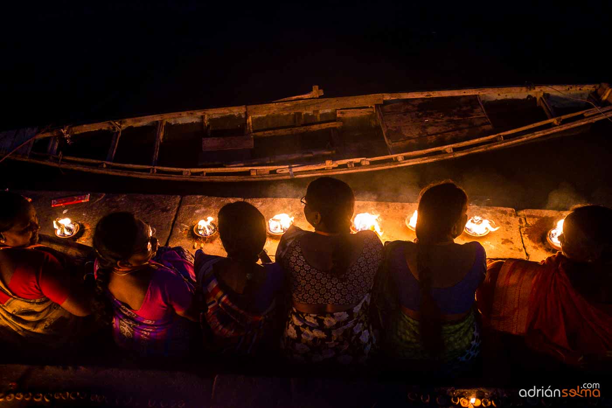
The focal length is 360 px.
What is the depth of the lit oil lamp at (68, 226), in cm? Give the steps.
Edges: (53, 227), (80, 227)
Physical size ≈ 33.7 cm
Size in the image = 80 − 53 = 27 px
Distance = focal length × physical size ÷ size in the image = 360 × 33.7 ÷ 27 = 449.3 cm
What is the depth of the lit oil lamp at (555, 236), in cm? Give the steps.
Edges: (561, 219), (558, 250)
Physical size ≈ 35.8 cm
Size in the image = √((561 − 558)² + (250 − 219)²) = 31 px
Distance = focal length × physical size ÷ size in the image = 360 × 35.8 ÷ 31 = 415.7 cm
